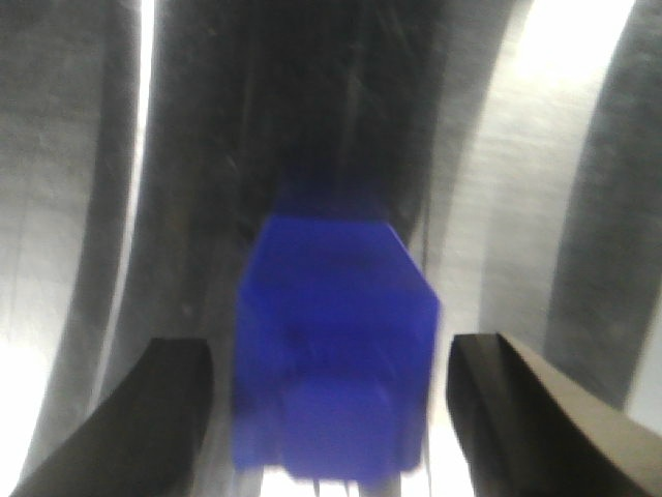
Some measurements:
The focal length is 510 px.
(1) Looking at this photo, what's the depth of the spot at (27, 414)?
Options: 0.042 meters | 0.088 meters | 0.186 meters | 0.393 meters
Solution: 0.186 meters
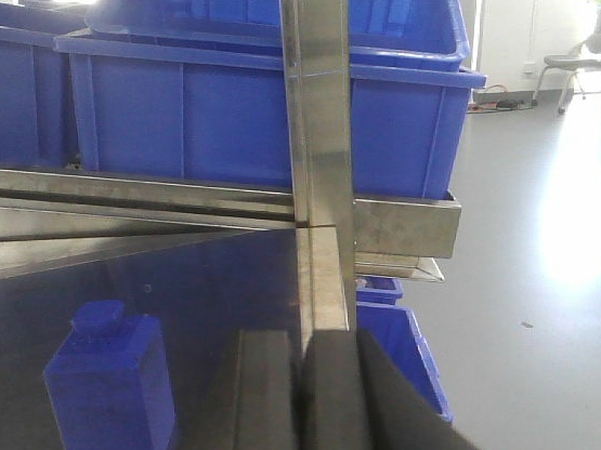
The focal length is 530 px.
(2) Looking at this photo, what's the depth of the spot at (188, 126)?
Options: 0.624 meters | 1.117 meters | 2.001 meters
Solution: 0.624 meters
